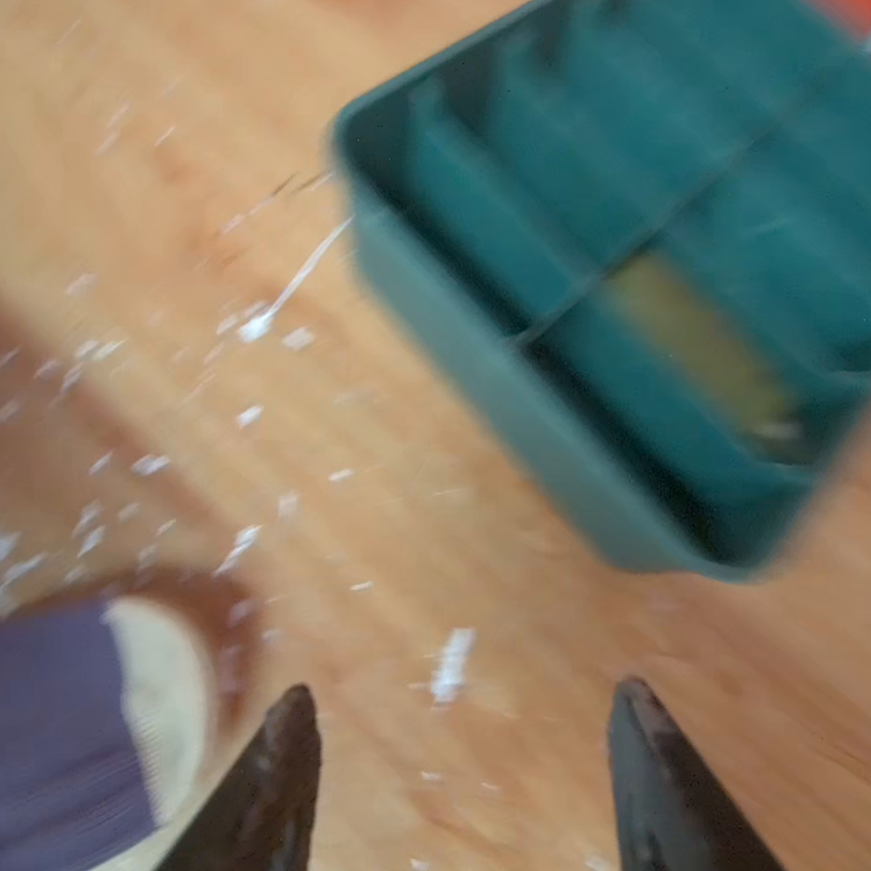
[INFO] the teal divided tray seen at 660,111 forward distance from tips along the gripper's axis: 28.6 centimetres
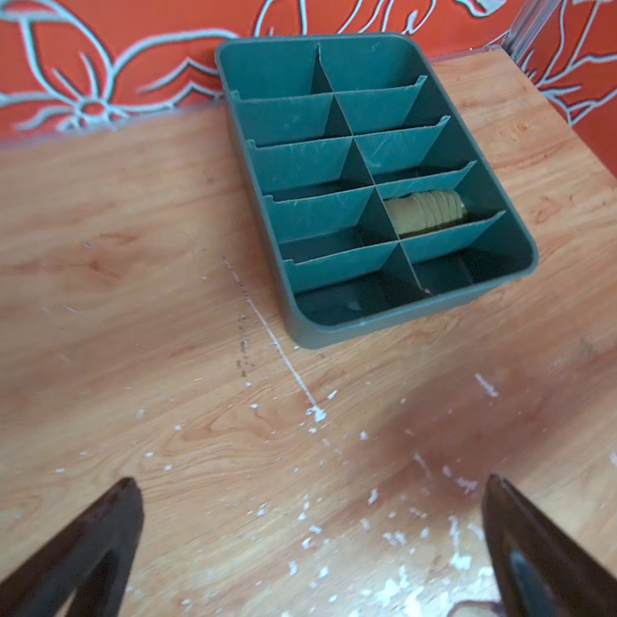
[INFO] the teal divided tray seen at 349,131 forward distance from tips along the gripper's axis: 32.9 centimetres
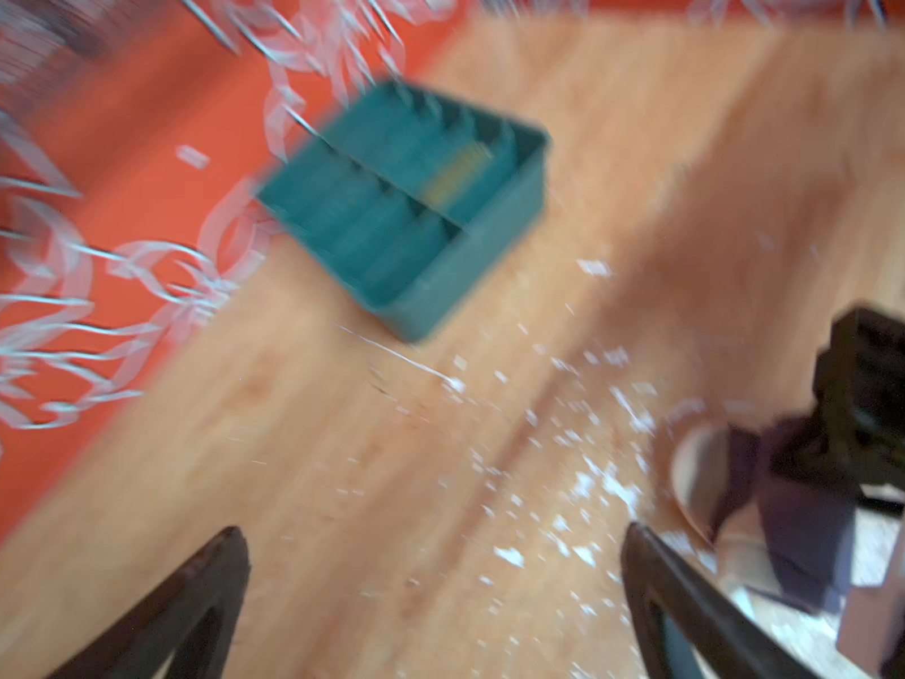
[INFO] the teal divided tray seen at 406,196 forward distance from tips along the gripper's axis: 37.4 centimetres
